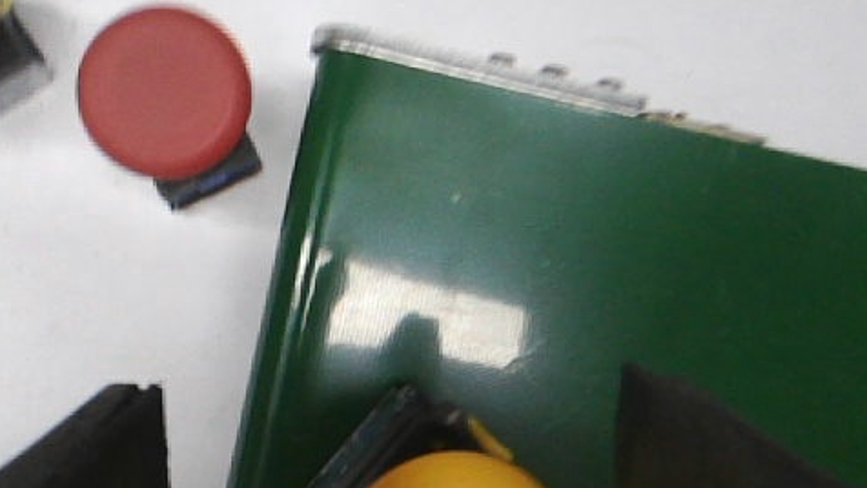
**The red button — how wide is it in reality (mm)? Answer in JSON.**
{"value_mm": 37}

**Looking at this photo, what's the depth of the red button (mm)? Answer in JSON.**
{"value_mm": 197}

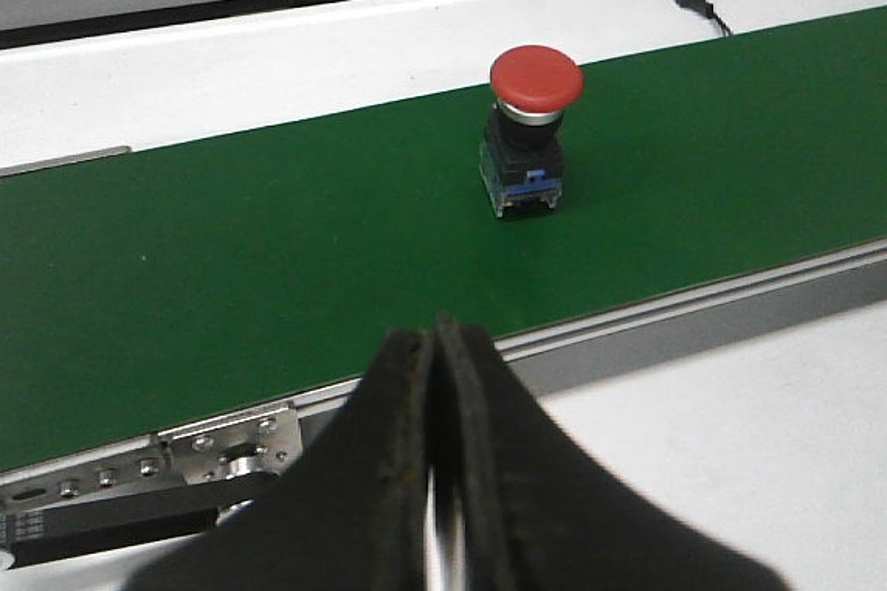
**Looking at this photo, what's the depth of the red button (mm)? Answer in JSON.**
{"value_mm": 293}

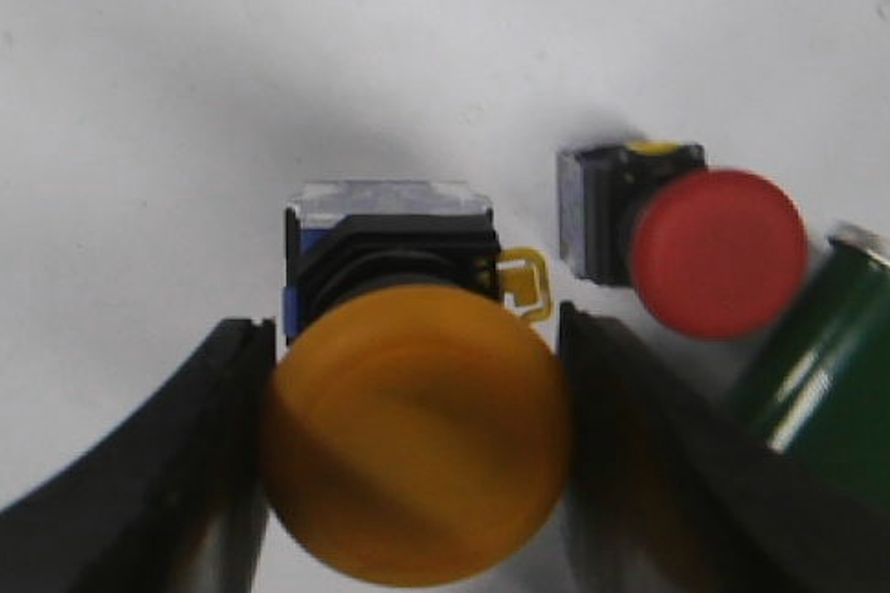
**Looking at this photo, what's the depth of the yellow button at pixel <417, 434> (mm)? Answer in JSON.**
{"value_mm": 104}

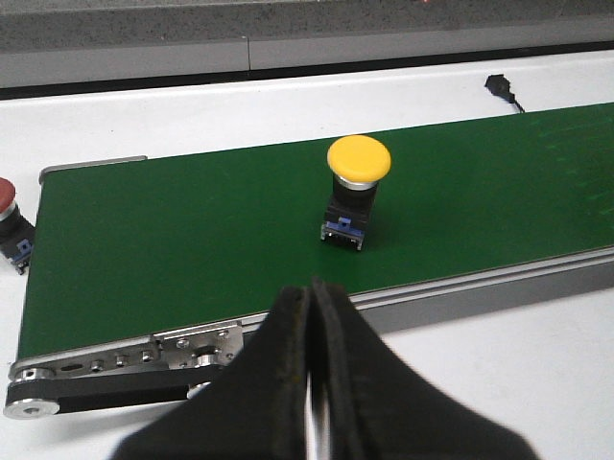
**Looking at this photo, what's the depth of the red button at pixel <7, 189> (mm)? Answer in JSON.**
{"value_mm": 339}

